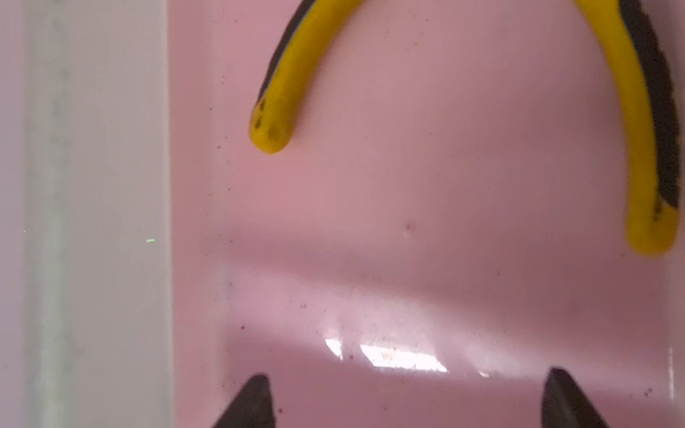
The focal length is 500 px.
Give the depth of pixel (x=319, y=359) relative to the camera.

0.167 m

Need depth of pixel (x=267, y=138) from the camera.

0.152 m

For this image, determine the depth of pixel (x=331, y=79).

0.151 m

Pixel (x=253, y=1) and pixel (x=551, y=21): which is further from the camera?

pixel (x=253, y=1)

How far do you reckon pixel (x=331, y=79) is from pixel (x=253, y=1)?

0.036 m

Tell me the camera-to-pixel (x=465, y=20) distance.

0.134 m

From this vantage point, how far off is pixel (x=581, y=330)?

0.137 m

